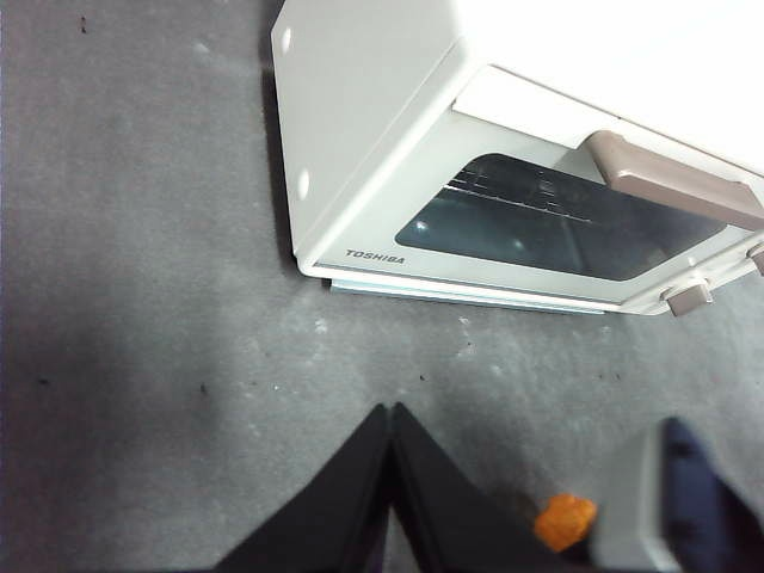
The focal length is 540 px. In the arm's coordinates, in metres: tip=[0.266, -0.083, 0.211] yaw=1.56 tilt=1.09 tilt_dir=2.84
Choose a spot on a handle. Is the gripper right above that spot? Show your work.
Handle: at (633, 170)
Going straight down, the gripper lands at: (201, 567)
Gap right in the picture ≈ 0.117 m
Gap up in the picture ≈ 0.140 m
Picture right, in the arm's axes = (cos(yaw), sin(yaw)) = (cos(1.56), sin(1.56)) = (0.011, 1.000)
Picture up, in the arm's axes = (-sin(yaw), cos(yaw)) = (-1.000, 0.011)
Move = gap right · picture right + gap up · picture up = 0.117 · (0.011, 1.000) + 0.140 · (-1.000, 0.011) = (-0.139, 0.119) m
New position = tip + move = (0.266, -0.083) + (-0.139, 0.119) = (0.127, 0.036) m
Distance to move = √((-0.139)² + 0.119²) = 0.183 m
Lined up (within 0.02 m)? 0.183 ≥ 0.02, so no
